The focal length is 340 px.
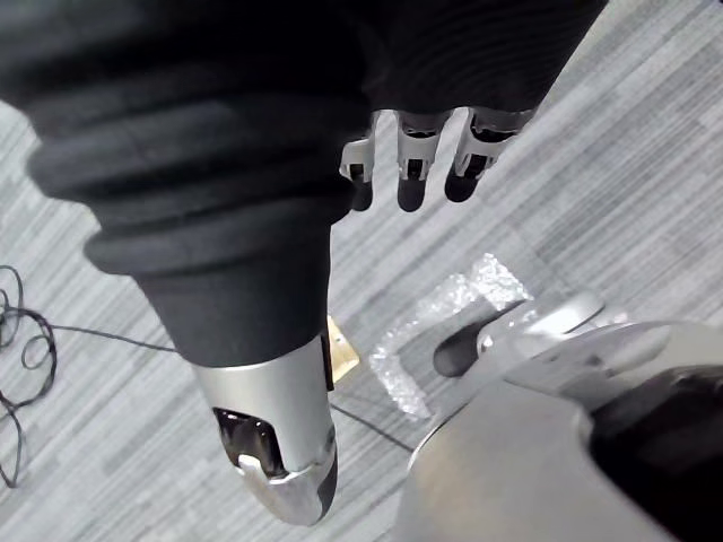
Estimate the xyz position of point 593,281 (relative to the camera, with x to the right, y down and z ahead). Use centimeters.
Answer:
(37.9, -0.2, 53.5)

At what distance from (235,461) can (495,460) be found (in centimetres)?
9.6

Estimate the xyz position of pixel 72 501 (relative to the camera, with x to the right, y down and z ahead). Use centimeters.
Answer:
(-65.3, 51.3, 78.4)

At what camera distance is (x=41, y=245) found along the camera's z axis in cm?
90.5

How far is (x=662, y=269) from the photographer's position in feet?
1.68

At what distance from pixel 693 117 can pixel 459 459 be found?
695 mm

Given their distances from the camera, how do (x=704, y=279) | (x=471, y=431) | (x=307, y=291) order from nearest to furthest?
(x=307, y=291)
(x=471, y=431)
(x=704, y=279)

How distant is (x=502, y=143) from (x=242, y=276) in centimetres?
12.8

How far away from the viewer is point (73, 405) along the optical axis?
81.2cm

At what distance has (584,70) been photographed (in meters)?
0.56

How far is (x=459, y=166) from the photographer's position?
0.16 meters

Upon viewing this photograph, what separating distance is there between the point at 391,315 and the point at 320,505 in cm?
55.4

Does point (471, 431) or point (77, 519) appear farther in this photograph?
point (77, 519)

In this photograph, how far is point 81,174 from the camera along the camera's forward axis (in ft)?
0.14

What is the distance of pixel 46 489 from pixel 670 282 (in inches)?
53.33

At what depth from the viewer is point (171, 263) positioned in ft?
0.15

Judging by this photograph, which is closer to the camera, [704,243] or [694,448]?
[694,448]

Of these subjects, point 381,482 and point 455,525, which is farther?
point 381,482

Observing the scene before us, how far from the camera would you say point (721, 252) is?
0.49 metres

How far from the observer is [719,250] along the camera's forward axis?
1.626ft

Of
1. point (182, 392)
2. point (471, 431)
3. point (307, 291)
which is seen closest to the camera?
point (307, 291)

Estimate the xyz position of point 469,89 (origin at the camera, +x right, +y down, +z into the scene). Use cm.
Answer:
(3.0, -5.0, 8.8)

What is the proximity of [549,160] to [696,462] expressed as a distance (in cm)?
59.8
